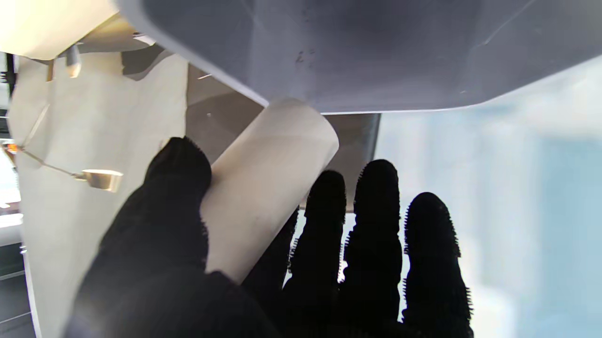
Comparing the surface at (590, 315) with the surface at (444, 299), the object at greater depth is the surface at (590, 315).
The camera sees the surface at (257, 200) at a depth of 96mm.
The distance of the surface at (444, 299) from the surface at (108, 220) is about 906mm.
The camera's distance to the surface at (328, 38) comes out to 253mm.
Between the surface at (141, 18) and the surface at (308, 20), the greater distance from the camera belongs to the surface at (308, 20).
